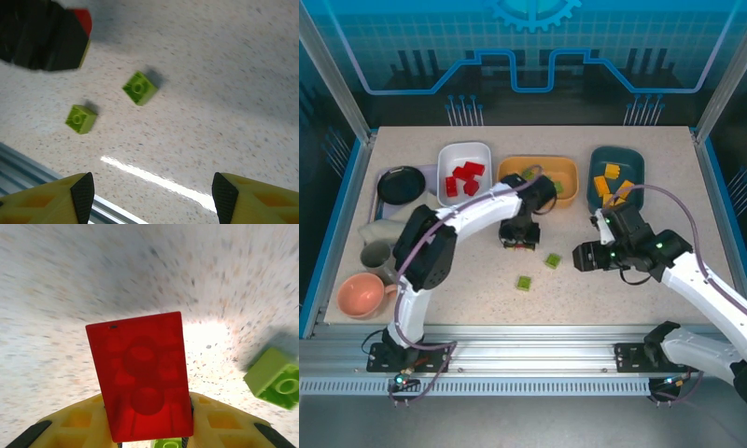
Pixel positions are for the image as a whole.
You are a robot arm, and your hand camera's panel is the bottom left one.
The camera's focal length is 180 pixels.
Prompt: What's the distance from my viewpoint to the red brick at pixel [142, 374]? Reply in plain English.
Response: The red brick at pixel [142, 374] sits about 6.1 centimetres away.

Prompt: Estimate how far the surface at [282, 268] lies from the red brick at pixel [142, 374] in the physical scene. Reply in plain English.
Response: Roughly 10.4 centimetres.

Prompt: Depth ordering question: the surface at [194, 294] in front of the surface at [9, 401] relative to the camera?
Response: Yes.

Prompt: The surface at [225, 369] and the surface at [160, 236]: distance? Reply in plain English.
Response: The distance is about 10.4 centimetres.

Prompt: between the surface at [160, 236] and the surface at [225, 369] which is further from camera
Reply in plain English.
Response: It's the surface at [225, 369].

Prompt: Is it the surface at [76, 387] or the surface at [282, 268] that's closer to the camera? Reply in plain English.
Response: The surface at [282, 268] is closest.

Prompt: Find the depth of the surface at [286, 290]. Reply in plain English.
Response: Around 11.0 centimetres.

